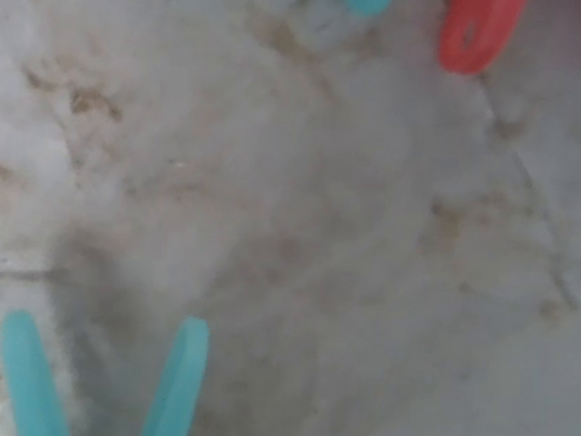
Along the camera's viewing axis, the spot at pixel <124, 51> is 8.5 cm out.
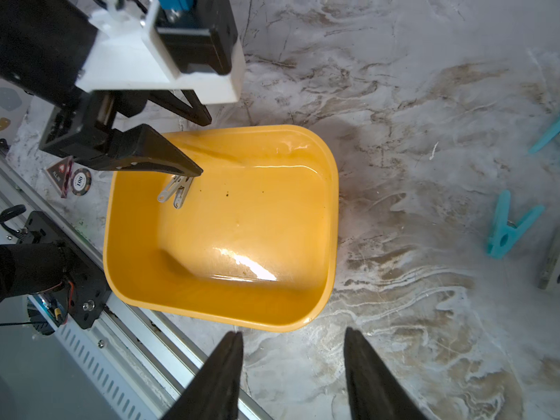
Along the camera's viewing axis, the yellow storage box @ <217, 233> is 29.1 cm out.
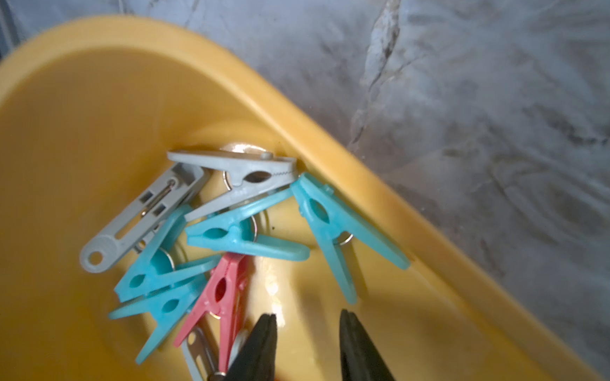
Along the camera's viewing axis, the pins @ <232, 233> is 10.4 cm out.
